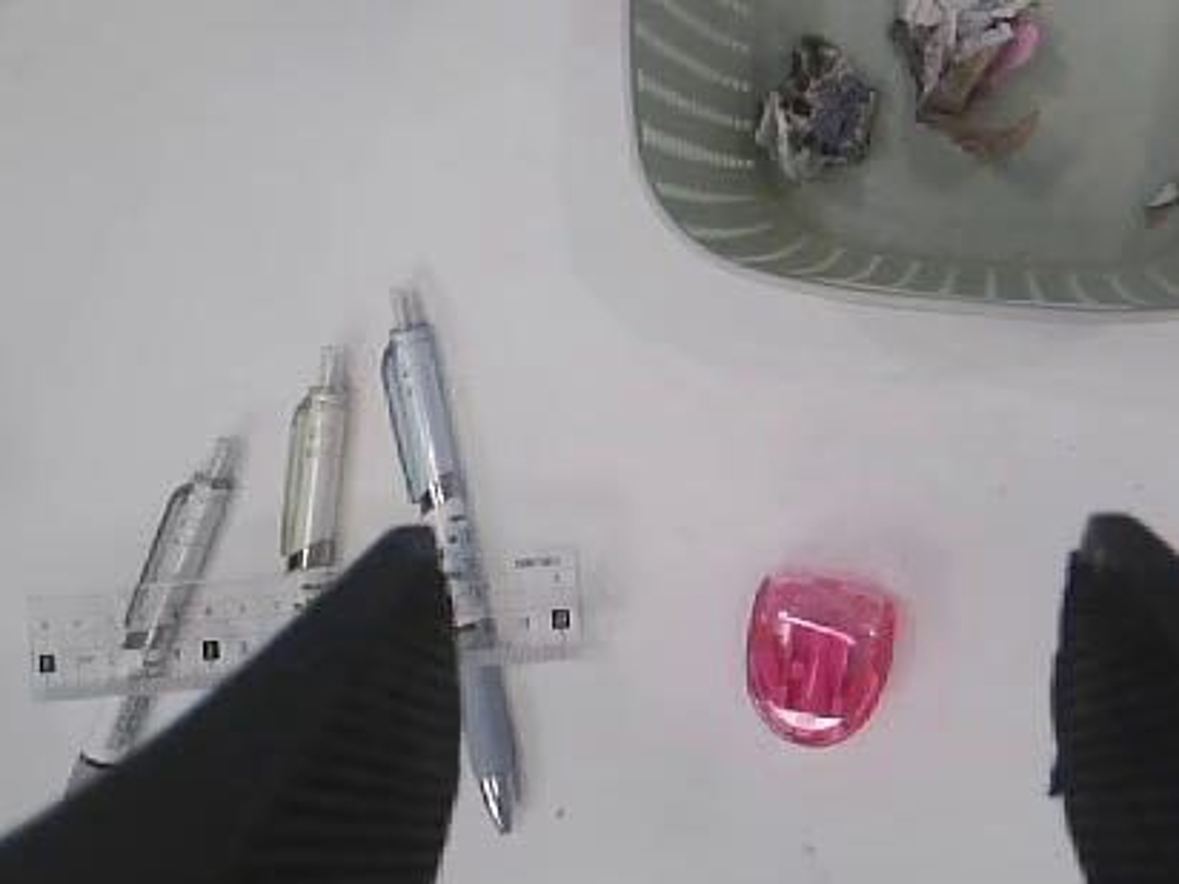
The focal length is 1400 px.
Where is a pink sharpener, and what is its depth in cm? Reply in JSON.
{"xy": [822, 633], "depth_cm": 35.9}
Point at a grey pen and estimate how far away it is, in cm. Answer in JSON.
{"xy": [416, 384], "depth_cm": 39.1}
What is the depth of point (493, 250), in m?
0.399
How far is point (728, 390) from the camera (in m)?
0.385
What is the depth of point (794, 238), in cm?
36.7
